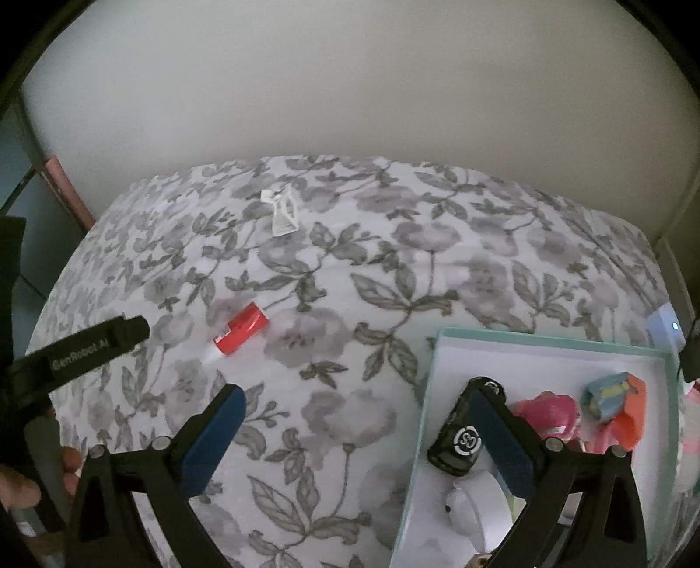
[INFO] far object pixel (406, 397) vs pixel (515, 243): Pixel (515, 243)
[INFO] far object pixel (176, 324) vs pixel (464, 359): Pixel (176, 324)
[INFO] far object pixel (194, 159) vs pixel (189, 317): Pixel (194, 159)
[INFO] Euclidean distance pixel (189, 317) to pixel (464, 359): 272 mm
